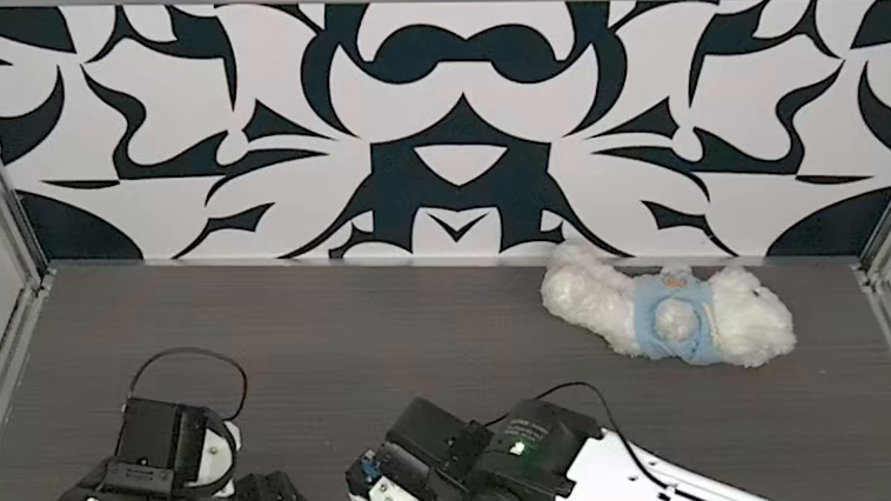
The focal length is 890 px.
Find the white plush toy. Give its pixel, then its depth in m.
(728, 316), 1.054 m
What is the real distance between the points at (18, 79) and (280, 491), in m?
0.630
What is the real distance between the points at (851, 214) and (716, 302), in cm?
30.8
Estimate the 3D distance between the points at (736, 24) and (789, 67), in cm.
9.0
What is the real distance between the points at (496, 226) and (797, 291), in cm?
42.6
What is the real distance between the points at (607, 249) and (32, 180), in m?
0.781
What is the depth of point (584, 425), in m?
0.569
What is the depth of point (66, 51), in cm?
101.5
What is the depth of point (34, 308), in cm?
123.0
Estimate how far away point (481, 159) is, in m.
1.152
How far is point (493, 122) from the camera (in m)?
1.113
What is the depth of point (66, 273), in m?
1.237
